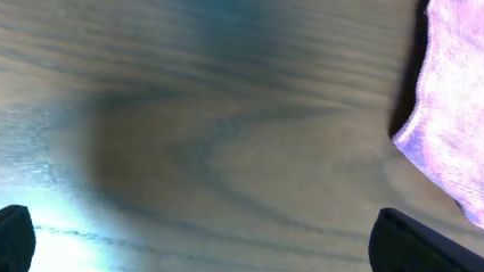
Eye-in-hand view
Input: Report fingertip-to-cloth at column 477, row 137 range. (Unit: centimetres) Roughly is fine. Format: JSON
Output: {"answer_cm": 23}
